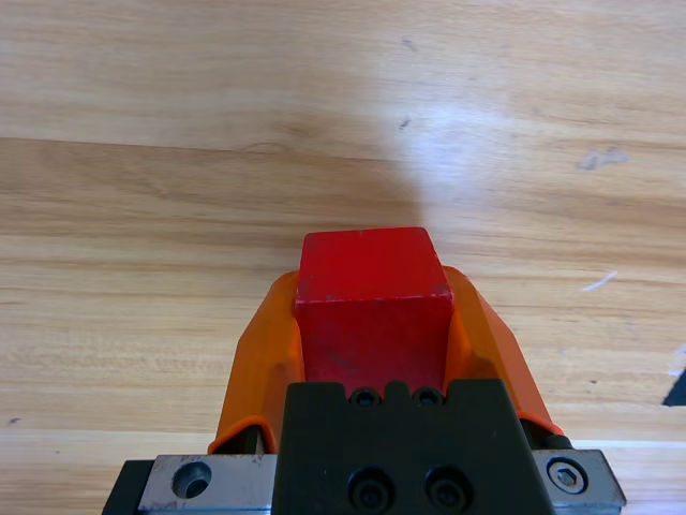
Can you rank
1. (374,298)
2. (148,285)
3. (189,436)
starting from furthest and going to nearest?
(189,436), (148,285), (374,298)

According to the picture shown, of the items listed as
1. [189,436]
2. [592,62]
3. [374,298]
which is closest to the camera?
[374,298]

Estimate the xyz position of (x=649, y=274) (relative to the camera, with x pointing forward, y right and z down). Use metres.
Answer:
(0.170, 0.125, 0.005)

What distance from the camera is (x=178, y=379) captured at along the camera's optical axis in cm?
18.9

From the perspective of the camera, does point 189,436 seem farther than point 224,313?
Yes

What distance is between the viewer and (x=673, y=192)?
0.154 m

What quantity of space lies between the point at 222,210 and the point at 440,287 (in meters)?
0.083

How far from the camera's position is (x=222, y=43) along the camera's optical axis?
126 mm

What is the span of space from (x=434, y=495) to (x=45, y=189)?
155mm

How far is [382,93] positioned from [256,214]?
0.060 meters

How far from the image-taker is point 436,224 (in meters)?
0.157

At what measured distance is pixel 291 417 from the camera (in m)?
0.073

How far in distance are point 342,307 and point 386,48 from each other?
8.0 centimetres

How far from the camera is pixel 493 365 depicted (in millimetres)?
95

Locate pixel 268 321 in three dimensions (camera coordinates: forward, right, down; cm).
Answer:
(11.2, -1.9, 1.6)

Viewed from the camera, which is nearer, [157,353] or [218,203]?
[218,203]

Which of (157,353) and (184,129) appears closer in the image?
(184,129)

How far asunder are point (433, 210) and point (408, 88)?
0.044 meters

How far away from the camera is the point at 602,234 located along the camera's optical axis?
16.1 cm

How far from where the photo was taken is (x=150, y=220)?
152 mm

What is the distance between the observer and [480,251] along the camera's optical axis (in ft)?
0.534

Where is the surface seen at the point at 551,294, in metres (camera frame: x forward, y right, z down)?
(0.174, 0.087, 0.014)
